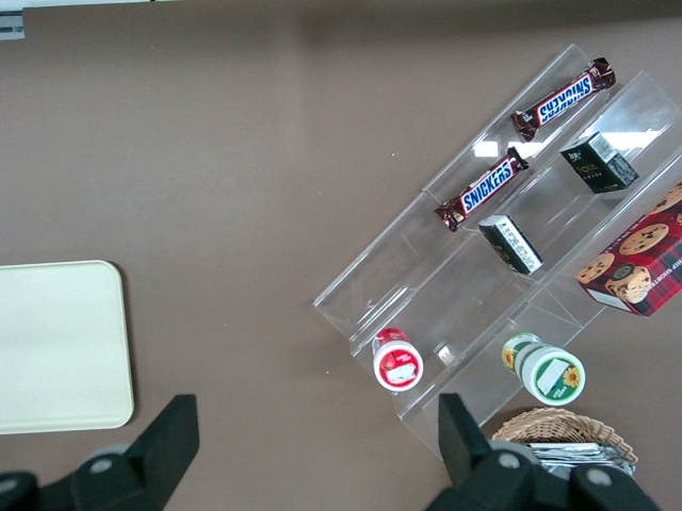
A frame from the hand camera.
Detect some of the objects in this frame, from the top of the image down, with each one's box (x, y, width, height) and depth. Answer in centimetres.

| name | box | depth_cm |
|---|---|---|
| clear acrylic organizer | [314, 46, 368, 408] | 62.0 |
| small black box | [561, 132, 77, 62] | 46.8 |
| brown candy bar | [435, 147, 94, 85] | 53.5 |
| small black box | [478, 215, 65, 60] | 45.2 |
| white red bottle | [372, 328, 51, 64] | 41.6 |
| white green bottle | [502, 333, 84, 73] | 38.0 |

